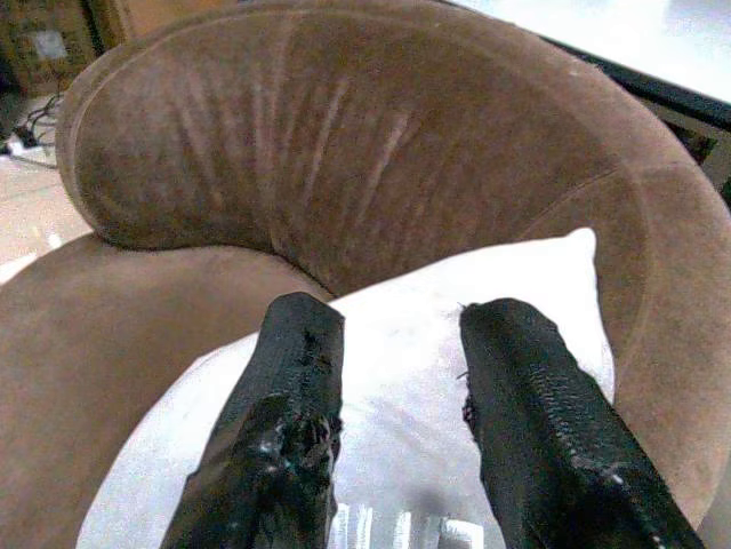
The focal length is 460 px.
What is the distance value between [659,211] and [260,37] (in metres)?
0.497

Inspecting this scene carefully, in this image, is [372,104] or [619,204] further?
[372,104]

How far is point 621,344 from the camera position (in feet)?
0.939

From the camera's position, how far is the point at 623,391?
27.1 centimetres

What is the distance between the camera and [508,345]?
0.078 meters

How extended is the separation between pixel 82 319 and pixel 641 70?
0.675m

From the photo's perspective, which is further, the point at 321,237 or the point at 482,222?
the point at 321,237

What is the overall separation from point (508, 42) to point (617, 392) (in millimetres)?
370

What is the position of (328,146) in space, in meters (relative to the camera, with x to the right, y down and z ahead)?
(-0.042, -0.149, 0.567)

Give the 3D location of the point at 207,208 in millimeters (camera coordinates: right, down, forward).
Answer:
(-223, -86, 664)

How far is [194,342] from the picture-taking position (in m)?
0.548

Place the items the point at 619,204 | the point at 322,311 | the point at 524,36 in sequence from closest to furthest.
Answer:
1. the point at 322,311
2. the point at 619,204
3. the point at 524,36

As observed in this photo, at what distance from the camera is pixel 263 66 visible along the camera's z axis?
0.588m

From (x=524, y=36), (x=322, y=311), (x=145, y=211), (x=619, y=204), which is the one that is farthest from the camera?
(x=145, y=211)

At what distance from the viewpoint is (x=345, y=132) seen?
55.1 cm

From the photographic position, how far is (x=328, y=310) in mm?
92

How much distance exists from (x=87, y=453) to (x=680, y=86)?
0.666 metres

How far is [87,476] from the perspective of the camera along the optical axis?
1.399 ft

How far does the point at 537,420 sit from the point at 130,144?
0.655 metres

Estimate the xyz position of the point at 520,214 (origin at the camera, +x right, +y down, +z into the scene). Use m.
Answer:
(0.138, -0.048, 0.405)

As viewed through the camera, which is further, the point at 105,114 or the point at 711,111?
the point at 105,114

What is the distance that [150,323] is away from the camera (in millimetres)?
563

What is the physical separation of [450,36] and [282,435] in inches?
20.86
